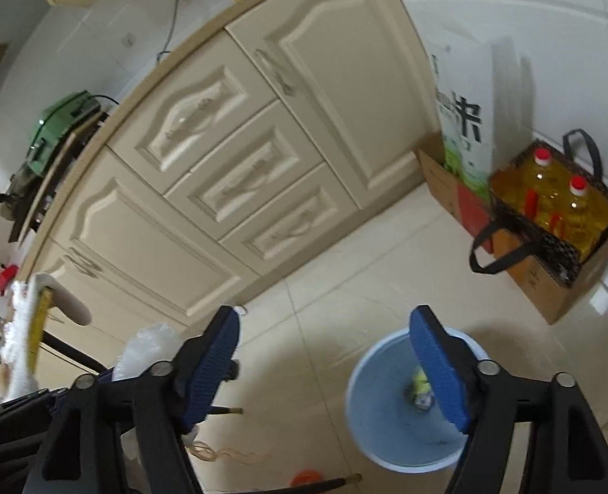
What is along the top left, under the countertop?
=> It's a row of cream cabinets and drawers.
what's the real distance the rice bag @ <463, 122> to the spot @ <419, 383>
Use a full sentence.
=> The 3D distance between the rice bag @ <463, 122> and the spot @ <419, 383> comes to 21.8 inches.
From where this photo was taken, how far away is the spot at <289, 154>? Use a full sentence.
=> The distance between the lens and the spot at <289, 154> is 28.2 inches.
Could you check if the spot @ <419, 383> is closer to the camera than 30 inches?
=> yes
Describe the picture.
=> A two-fingered gripper is held over a tiled kitchen floor with a pale-blue tub, near cream cabinets, a white bag and bottles of yellow oil in a bag by the wall.
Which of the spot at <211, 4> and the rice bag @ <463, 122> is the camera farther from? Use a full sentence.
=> For the spot at <211, 4> versus the rice bag @ <463, 122>, the deeper object is the spot at <211, 4>.
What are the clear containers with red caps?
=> bottles of yellow oil
